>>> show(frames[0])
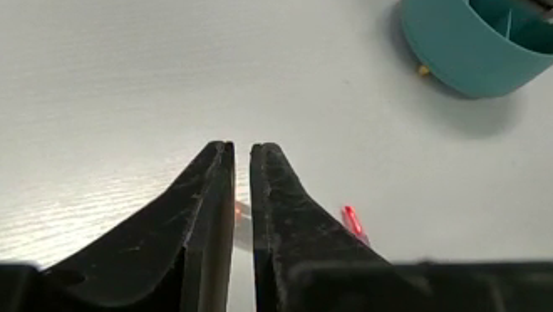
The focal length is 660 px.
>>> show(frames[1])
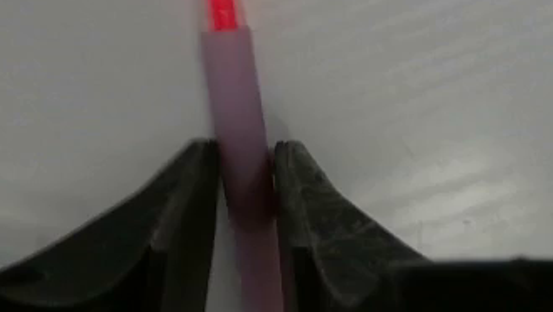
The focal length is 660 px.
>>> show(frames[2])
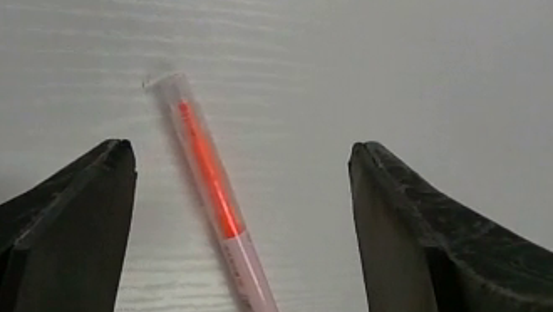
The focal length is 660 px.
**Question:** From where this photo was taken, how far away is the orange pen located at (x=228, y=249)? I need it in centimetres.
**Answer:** Roughly 21.0 cm from the viewpoint.

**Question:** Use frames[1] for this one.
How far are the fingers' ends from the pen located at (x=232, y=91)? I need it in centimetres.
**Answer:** The fingertips are 1.5 cm from the pen located at (x=232, y=91).

